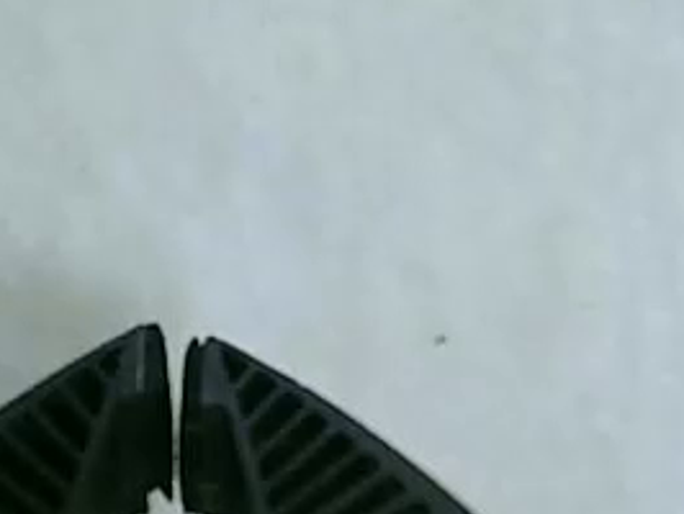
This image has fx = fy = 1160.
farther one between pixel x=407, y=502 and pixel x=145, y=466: Pixel x=145, y=466
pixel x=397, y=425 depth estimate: 15.6 cm
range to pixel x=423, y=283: 15.7 cm
